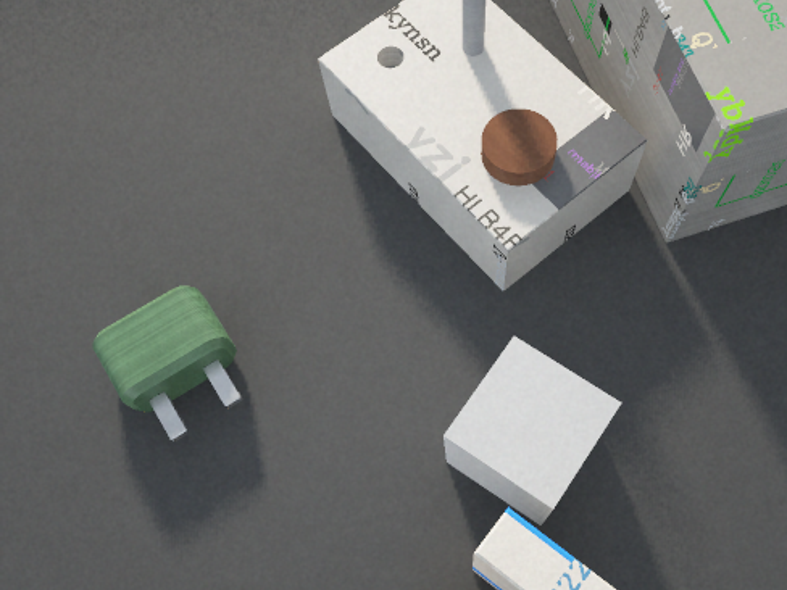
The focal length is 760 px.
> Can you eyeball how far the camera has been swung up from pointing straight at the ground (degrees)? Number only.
25
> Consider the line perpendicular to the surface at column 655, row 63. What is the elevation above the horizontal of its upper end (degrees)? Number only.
0
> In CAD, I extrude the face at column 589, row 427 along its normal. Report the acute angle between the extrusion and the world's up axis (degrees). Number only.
0
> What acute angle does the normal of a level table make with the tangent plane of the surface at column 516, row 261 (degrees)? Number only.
0
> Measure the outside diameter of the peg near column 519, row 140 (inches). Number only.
1
